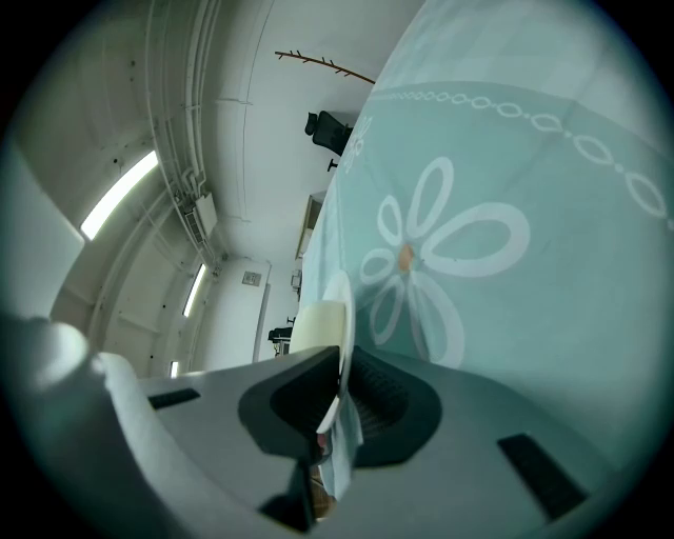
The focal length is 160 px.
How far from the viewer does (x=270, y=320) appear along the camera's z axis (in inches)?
145.57

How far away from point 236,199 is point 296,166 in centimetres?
149.4

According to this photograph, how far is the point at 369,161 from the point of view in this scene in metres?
0.22

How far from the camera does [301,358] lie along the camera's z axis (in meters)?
0.08

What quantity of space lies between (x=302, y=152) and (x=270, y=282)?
3310 mm

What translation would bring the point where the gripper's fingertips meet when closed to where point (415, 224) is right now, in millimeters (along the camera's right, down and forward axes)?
(60, -84, 0)

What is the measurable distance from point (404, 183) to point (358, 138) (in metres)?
0.28

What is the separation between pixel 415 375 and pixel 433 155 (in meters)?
0.14

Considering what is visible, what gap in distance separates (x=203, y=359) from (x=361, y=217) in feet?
14.81

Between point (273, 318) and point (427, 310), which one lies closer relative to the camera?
point (427, 310)

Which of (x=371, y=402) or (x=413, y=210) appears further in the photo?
(x=413, y=210)

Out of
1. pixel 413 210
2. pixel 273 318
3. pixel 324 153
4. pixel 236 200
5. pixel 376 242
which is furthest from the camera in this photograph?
pixel 273 318

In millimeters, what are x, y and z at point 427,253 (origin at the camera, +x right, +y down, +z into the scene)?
(52, -9, 92)

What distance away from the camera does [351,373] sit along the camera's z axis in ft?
0.31

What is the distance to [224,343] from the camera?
300.8 cm

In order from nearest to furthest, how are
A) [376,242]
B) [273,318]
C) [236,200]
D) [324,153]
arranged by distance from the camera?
[376,242] < [324,153] < [236,200] < [273,318]

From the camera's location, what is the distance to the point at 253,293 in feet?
12.58

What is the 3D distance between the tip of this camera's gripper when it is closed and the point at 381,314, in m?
0.05

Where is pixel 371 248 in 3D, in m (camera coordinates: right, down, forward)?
(0.031, -0.020, 0.166)

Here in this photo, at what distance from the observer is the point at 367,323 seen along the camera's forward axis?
14.1cm

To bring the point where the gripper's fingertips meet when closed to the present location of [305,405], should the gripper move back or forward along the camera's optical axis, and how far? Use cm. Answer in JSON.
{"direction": "back", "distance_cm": 3.7}

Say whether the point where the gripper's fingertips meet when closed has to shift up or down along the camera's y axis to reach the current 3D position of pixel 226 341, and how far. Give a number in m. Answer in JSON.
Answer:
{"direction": "down", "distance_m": 1.653}

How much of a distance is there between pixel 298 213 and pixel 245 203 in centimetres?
112.8

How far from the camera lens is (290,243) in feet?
12.59

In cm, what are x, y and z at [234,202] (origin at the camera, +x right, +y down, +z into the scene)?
(-224.1, -136.7, 281.9)

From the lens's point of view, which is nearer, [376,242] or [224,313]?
[376,242]

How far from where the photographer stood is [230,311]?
133.60 inches
